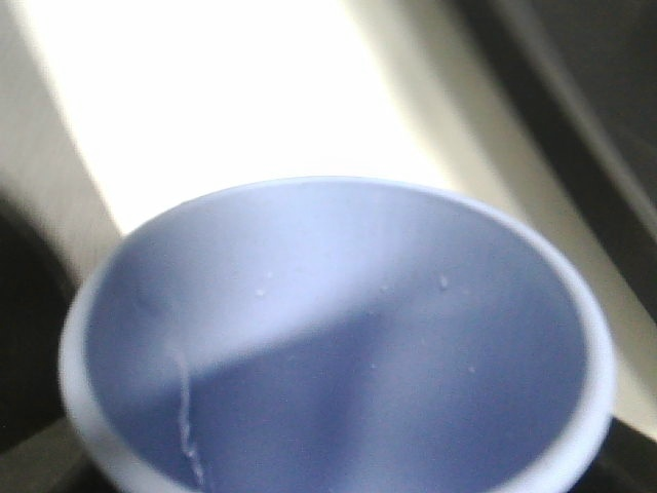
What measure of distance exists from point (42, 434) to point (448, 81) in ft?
0.99

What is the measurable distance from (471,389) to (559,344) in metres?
0.03

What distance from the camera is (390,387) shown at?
0.14 meters

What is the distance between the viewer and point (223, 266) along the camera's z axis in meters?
0.12

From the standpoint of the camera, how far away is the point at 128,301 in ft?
0.32

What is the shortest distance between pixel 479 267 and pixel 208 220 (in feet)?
0.21

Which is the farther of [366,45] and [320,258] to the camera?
[366,45]

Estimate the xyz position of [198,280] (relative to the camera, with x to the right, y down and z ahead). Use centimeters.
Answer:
(-3.1, 1.1, 11.8)

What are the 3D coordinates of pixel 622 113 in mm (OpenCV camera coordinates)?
(136, -57, 238)

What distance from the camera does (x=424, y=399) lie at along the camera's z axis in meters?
0.13

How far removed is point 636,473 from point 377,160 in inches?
11.44

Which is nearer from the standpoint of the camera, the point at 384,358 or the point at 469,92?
the point at 384,358

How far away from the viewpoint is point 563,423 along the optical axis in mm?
77

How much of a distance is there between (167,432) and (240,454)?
0.03 metres

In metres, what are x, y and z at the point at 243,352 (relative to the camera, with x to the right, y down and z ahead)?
(-0.023, 0.030, 0.129)

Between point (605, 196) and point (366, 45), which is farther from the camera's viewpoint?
point (366, 45)

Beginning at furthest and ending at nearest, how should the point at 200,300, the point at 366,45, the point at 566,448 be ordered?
the point at 366,45, the point at 200,300, the point at 566,448

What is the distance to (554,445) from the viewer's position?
0.215 ft

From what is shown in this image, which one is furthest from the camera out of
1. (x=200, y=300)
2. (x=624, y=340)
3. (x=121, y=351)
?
(x=624, y=340)

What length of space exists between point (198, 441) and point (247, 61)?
0.32 meters

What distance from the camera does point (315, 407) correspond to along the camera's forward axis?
13.9 centimetres

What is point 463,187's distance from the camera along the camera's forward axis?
0.32 m

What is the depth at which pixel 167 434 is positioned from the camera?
3.94 inches
